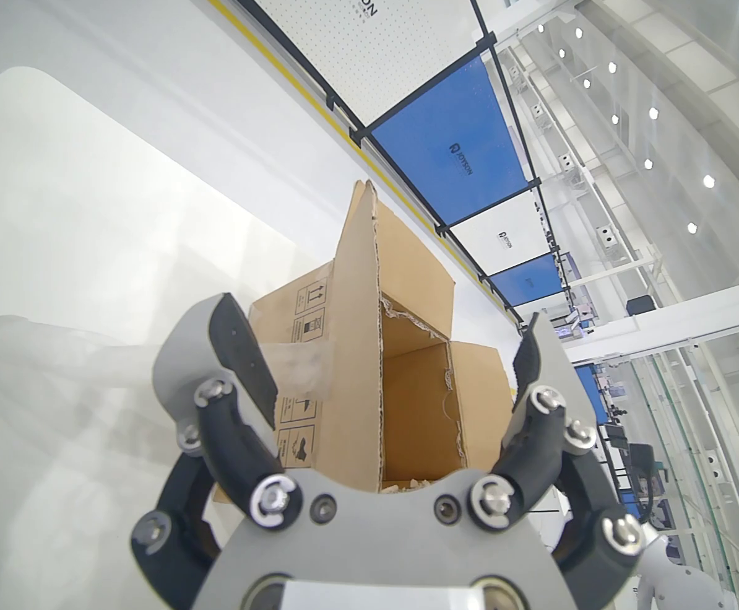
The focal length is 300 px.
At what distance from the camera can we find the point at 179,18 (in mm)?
1264

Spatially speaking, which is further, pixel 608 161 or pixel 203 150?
pixel 608 161

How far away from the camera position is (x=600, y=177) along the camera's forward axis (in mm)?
5503

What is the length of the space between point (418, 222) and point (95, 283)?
283.2cm

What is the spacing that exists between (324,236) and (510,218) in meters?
2.400

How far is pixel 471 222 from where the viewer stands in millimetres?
3189

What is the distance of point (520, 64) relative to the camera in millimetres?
5243

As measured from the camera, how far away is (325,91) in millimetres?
2049

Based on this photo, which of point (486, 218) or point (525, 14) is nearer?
point (486, 218)

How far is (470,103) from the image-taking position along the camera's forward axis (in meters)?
2.109

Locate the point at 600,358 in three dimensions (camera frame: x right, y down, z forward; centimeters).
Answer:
(416.2, 98.1, 500.1)

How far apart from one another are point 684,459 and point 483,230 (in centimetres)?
594.4

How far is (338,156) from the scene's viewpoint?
6.699ft

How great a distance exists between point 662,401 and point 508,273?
14.518 ft

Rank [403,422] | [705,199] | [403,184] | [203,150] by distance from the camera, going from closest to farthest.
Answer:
[403,422] → [203,150] → [403,184] → [705,199]

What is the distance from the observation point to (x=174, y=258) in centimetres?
35.8

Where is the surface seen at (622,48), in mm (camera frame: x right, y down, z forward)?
(4313, -4412, 4287)

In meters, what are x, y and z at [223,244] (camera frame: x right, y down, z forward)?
(-0.204, -0.085, 0.418)

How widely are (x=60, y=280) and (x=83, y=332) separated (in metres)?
0.051

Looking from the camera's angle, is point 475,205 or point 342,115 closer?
point 342,115

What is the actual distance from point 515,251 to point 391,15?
282.3cm

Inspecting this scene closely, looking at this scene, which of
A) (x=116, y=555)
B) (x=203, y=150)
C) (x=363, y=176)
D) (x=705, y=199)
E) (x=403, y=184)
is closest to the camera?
(x=116, y=555)

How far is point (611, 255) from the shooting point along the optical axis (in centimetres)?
511.0
